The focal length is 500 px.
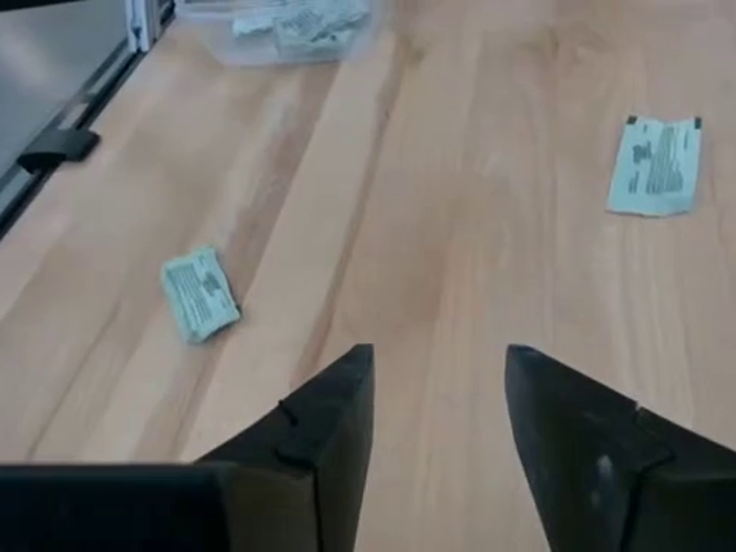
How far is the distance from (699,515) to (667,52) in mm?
297

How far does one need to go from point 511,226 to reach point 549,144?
2.22 inches

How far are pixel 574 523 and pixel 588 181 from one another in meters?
0.19

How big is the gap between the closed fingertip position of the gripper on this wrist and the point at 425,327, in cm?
10.0

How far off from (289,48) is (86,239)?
0.18m

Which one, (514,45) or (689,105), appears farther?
(514,45)

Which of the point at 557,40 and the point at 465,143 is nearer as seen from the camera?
the point at 465,143

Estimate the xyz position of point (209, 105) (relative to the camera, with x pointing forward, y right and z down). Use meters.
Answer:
(0.349, -0.109, -0.118)

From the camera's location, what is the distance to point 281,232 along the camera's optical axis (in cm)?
26.0

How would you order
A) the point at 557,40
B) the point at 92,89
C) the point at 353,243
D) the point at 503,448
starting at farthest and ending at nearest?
1. the point at 92,89
2. the point at 557,40
3. the point at 353,243
4. the point at 503,448

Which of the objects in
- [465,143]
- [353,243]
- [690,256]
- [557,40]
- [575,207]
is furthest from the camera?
[557,40]

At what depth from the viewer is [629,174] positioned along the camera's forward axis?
0.23 meters

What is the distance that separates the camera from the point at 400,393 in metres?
0.20

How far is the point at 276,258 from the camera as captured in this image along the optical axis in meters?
0.25

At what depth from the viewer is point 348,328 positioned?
21.7 centimetres

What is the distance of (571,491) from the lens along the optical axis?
0.07 m

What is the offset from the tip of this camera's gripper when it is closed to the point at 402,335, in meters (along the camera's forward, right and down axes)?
(0.100, -0.001, 0.005)

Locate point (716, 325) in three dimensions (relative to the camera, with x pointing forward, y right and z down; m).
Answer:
(0.177, 0.129, 0.018)

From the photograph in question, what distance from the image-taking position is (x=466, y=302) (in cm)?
20.9

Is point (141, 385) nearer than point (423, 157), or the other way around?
point (141, 385)

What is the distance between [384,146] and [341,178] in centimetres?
3.2

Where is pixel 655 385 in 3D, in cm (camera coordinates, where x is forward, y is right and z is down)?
(17.1, 10.2, 3.9)

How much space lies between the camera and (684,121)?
23.2cm

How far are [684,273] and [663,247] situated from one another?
1.4 cm

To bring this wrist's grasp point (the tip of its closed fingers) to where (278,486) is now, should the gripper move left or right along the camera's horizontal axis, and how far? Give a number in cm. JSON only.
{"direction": "left", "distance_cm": 2.4}

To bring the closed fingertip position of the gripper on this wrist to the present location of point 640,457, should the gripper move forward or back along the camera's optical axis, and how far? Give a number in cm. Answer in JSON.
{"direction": "back", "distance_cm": 5.0}

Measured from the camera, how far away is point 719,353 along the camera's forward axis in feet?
0.56
